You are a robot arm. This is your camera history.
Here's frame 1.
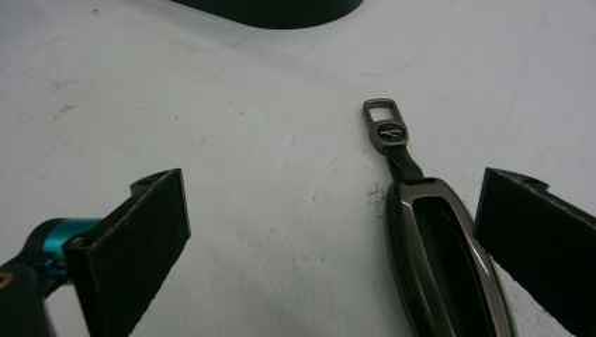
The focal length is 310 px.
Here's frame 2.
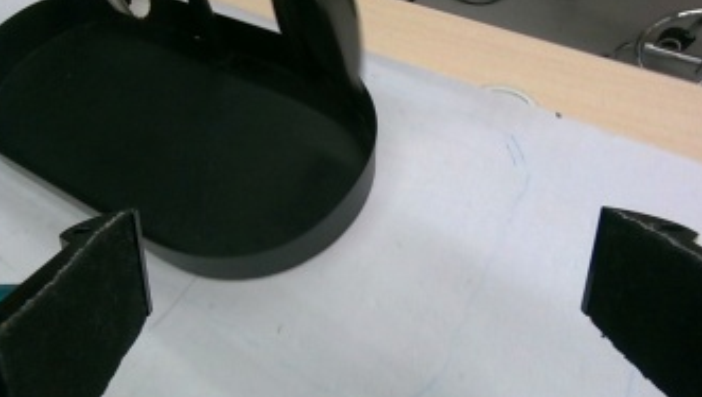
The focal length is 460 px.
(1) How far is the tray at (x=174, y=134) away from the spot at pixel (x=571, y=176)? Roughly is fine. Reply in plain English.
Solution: The distance from the tray at (x=174, y=134) to the spot at pixel (x=571, y=176) is 0.24 metres.
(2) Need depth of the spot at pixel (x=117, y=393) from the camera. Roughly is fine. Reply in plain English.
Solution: In camera coordinates, the spot at pixel (x=117, y=393) has a depth of 0.21 metres.
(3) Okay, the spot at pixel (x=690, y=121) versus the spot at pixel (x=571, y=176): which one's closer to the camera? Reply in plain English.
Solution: In the depth comparison of the spot at pixel (x=690, y=121) and the spot at pixel (x=571, y=176), the closer one is the spot at pixel (x=571, y=176).
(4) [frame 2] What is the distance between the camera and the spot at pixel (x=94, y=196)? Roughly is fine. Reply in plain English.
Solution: The distance between the lens and the spot at pixel (x=94, y=196) is 0.27 metres.
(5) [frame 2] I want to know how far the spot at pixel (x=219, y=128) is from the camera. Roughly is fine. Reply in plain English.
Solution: The spot at pixel (x=219, y=128) lies at roughly 0.29 metres from the camera.
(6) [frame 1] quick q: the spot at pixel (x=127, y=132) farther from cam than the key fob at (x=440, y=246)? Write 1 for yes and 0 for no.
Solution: 1
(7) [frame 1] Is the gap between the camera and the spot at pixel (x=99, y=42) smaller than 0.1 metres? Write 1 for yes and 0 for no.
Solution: 0
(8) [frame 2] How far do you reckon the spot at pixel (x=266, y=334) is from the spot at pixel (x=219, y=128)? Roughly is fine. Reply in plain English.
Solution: The Euclidean distance from the spot at pixel (x=266, y=334) to the spot at pixel (x=219, y=128) measures 0.14 metres.
